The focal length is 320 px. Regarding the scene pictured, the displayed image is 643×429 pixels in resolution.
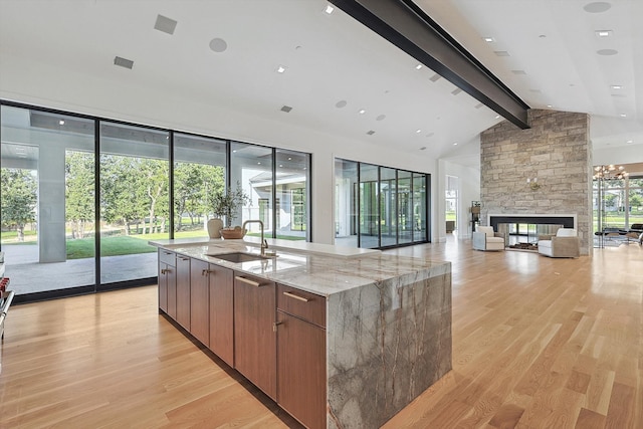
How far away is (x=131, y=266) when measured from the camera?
5270mm

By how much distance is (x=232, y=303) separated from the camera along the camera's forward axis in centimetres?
225

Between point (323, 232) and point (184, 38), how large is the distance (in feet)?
16.2

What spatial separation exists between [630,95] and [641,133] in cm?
328

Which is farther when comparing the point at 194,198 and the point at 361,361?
the point at 194,198

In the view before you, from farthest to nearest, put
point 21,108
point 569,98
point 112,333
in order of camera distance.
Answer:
point 569,98, point 21,108, point 112,333

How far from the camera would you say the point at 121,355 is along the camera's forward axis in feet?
9.00

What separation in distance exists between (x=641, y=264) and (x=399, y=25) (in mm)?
7596

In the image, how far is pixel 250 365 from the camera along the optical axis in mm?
2082

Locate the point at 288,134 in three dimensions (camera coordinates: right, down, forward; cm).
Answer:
(-72, -177, 711)

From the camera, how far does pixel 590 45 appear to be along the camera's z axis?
478 centimetres

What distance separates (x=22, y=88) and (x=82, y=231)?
6.55 feet

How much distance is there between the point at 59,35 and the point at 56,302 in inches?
133

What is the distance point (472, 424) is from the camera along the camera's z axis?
6.05 ft

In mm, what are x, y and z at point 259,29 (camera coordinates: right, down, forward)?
(-813, -2434, 4246)

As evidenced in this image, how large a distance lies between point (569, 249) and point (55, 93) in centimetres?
1081

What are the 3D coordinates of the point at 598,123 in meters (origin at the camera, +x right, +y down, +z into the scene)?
(7.93, -2.62, 9.23)

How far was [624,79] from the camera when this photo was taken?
594 centimetres

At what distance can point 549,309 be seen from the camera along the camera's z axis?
3.94 m

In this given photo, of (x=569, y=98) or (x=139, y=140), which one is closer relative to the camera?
(x=139, y=140)

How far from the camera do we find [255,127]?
651 cm

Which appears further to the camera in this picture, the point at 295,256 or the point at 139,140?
the point at 139,140

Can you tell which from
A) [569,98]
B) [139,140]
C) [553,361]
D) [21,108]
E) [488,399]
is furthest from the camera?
[569,98]
